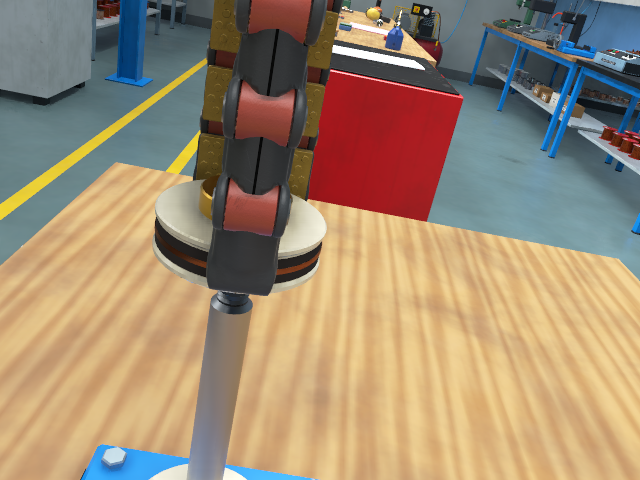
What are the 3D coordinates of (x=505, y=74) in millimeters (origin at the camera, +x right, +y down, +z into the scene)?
(2515, -2244, 7953)

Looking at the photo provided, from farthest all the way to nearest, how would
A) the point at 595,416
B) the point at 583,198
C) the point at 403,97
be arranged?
the point at 583,198 → the point at 403,97 → the point at 595,416

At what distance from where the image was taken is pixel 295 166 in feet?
0.759

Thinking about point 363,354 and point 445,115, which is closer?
point 363,354

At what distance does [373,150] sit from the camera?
5.669 ft

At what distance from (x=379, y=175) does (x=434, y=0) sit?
726.5 cm

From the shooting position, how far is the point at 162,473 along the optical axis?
0.290m

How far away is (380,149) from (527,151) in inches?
156.80

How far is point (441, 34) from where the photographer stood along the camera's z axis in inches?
328.55

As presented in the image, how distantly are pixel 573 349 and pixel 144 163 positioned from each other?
9.517ft

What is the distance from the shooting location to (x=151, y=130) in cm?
372.3

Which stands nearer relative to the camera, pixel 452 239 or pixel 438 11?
pixel 452 239

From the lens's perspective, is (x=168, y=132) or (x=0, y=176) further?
(x=168, y=132)

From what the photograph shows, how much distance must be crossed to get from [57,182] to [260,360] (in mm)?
2578

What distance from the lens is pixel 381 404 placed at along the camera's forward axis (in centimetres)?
47.1

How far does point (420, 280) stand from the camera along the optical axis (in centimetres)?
68.1

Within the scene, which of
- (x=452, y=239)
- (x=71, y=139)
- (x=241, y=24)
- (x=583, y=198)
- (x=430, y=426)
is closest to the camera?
(x=241, y=24)

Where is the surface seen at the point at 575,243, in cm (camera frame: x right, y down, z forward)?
(147.3, 2.0, 338.2)

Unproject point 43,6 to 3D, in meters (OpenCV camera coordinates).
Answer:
(-1.633, -1.379, 3.463)

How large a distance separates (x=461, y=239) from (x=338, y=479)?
49.1 cm

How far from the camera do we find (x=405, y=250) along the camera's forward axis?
2.454 ft

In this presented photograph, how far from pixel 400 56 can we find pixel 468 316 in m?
1.748

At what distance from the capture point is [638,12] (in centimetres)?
549.8
